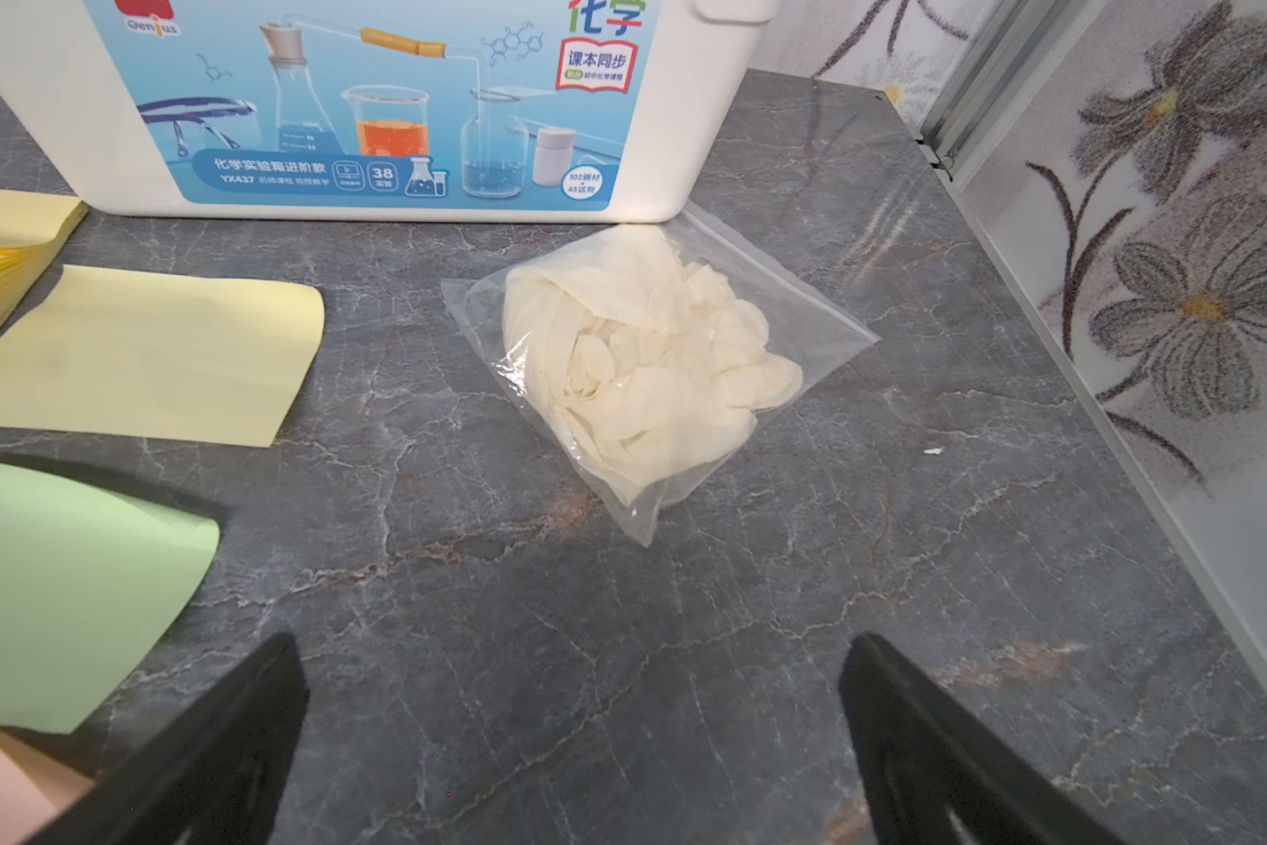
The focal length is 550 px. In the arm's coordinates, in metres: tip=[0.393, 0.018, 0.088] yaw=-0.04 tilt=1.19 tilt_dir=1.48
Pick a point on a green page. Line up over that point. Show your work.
Green page: pixel (16, 613)
Where the gripper would land: (537, 746)
Error right in the image ≈ -0.147 m
Error up in the image ≈ 0.023 m
Image right, in the arm's axes = (cos(yaw), sin(yaw)) = (cos(-0.04), sin(-0.04)) = (0.999, -0.040)
Image up, in the arm's axes = (-sin(yaw), cos(yaw)) = (0.040, 0.999)
Move = error right × image right + error up × image up = -0.147 × (0.999, -0.040) + 0.023 × (0.040, 0.999) = (-0.146, 0.029) m
New position = tip + move = (0.393, 0.018) + (-0.146, 0.029) = (0.247, 0.047) m
Distance to move = √((-0.146)² + 0.029²) = 0.149 m
Lined up before the move (within 0.02 m)? 0.149 ≥ 0.02, so no
